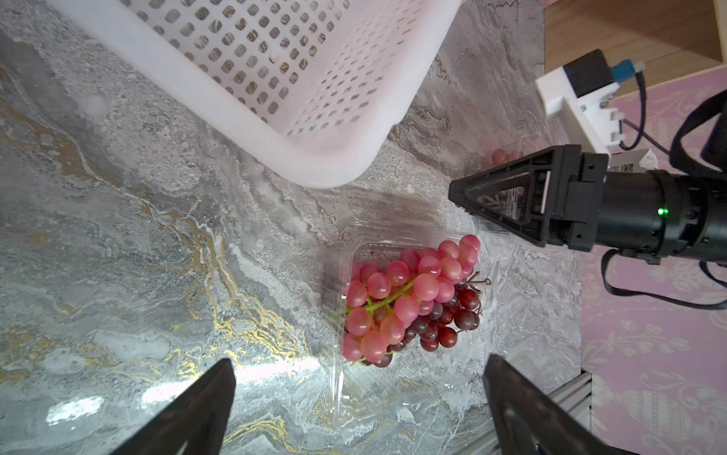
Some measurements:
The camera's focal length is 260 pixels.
(1) Is the white basket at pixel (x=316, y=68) located at the right of the gripper, in this picture?
Solution: no
(2) What is the remaining forward travel for the fingers to reach the white basket?
Solution: 0.190 meters
